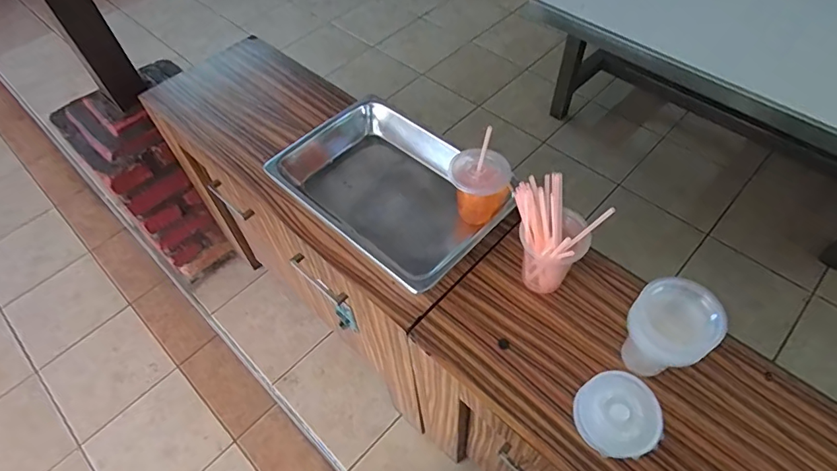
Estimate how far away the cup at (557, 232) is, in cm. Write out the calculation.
Edges: (609, 207), (550, 293)
Physical size ≈ 14.3 cm
Size in pixels = √((609 - 550)² + (293 - 207)²) = 104 px
Focal length ≈ 480 px
Distance from the camera = focal length × physical size / size in pixels = 480 × 14.3 / 104 = 66.0 cm
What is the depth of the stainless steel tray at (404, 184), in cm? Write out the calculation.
Edges: (318, 125), (469, 252)
Physical size ≈ 33.0 cm
Size in pixels = √((469 - 318)² + (252 - 125)²) = 197 px
Distance from the camera = focal length × physical size / size in pixels = 480 × 33.0 / 197 = 80.4 cm
